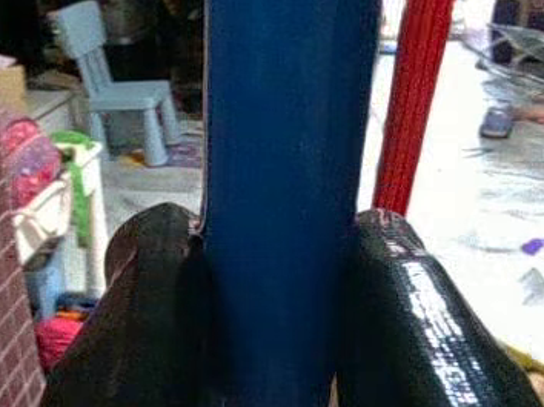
Who's closer to the camera, the blue broom handle seen at (288, 149) or the surface at (14, 160)? -> The blue broom handle seen at (288, 149) is nearer.
Depth estimate for the surface at (283, 289), please. -> The depth is 8.1 cm.
Please compare the surface at (272, 154) and the surface at (77, 209) and say which is nearer to the camera. -> It's the surface at (272, 154).
Is distance camera to the surface at (411, 280) smaller than 15 cm? Yes or no? -> yes
Please tell me the depth of the surface at (309, 272) as seen from the camera. -> Close to 8.1 cm.
what is distance of the surface at (340, 375) to the camera -> Somewhere near 8.8 cm.
